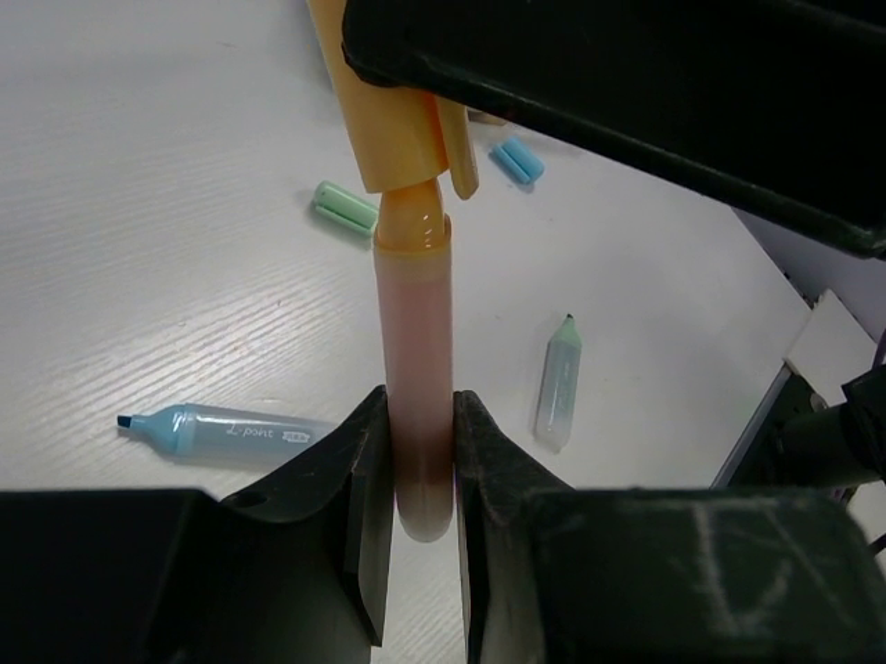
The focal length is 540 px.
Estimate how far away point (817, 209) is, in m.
0.074
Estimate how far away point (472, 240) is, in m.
0.395
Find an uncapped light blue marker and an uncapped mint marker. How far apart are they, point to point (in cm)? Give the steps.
Uncapped light blue marker: pixel (223, 433), depth ≈ 24.6 cm
Uncapped mint marker: pixel (557, 389), depth ≈ 35.9 cm
Gap across the image ≈ 17.5 cm
Depth gap = 35.9 − 24.6 = 11.3 cm
Total distance = √(gap across the image² + depth gap²) = √(17.5² + 11.3²) = 20.8 cm
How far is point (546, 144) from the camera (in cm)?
49.6
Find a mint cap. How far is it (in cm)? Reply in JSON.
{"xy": [344, 208], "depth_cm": 33.2}
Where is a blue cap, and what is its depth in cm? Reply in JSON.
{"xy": [519, 158], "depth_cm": 44.2}
